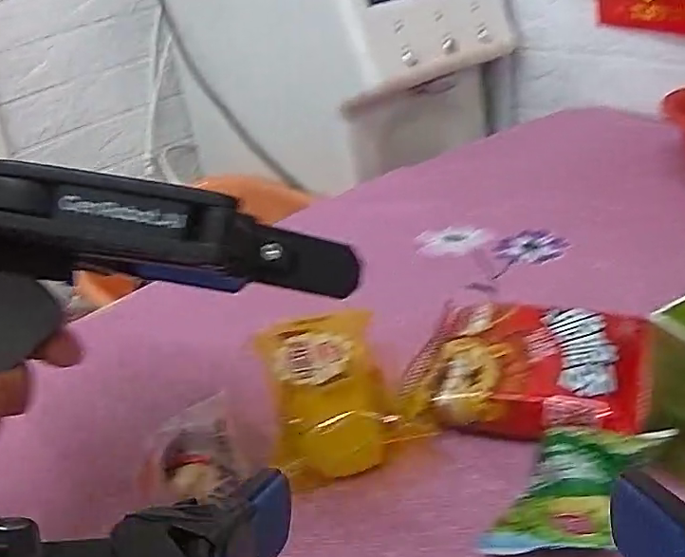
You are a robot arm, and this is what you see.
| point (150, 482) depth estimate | 28.5 cm |
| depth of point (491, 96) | 84.2 cm |
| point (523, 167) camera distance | 58.3 cm |
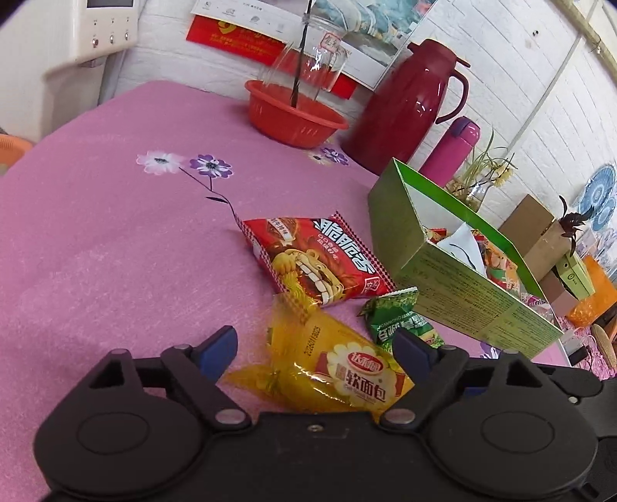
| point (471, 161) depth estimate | 53.7 cm |
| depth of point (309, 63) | 37.0 cm |
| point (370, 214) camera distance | 35.8 cm |
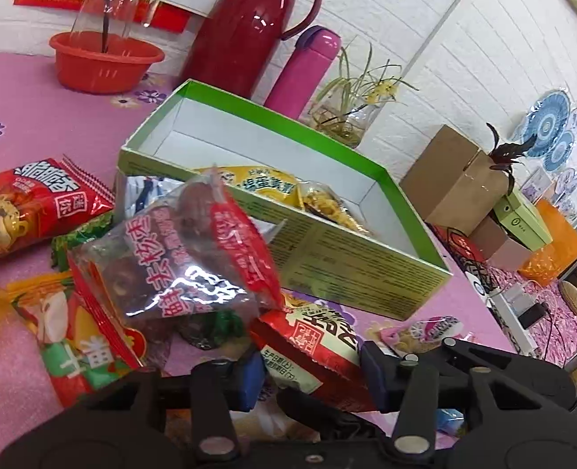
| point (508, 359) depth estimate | 13.9 cm |
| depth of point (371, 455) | 5.2 cm |
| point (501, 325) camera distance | 60.5 cm |
